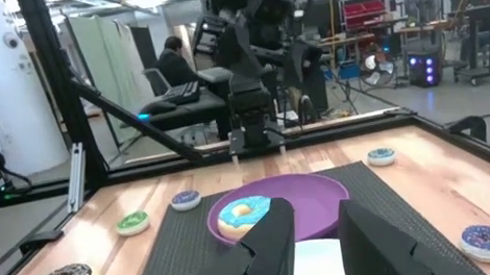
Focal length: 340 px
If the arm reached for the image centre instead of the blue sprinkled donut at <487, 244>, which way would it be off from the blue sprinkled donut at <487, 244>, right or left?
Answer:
left
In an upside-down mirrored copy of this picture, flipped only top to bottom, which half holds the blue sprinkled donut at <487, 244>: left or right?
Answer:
right
